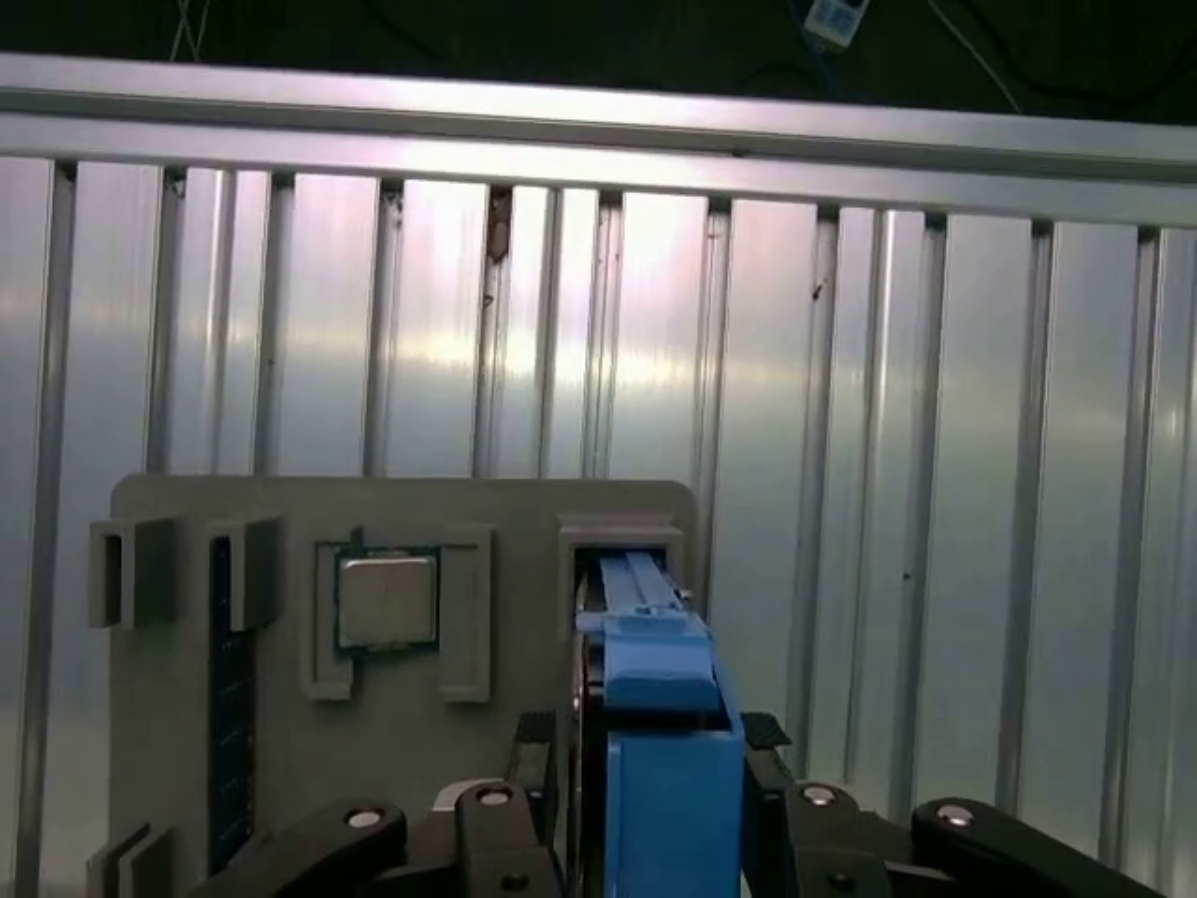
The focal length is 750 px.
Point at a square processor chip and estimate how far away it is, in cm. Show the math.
Position in the image: (386, 601)
Endpoints: (337, 599), (436, 599)
Size in the image = 436 - 337 = 99 px
True size ≈ 3.3 cm
Depth = focal length * true size / size in the image = 750 * 3.3 / 99 = 25.0 cm
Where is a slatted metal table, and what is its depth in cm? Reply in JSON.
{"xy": [898, 468], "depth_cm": 27.3}
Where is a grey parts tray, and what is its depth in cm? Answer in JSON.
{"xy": [187, 517], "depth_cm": 26.1}
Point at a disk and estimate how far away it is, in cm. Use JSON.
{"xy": [659, 693], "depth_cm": 10.7}
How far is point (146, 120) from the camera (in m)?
0.270
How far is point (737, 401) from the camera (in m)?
0.272
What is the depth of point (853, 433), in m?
0.273
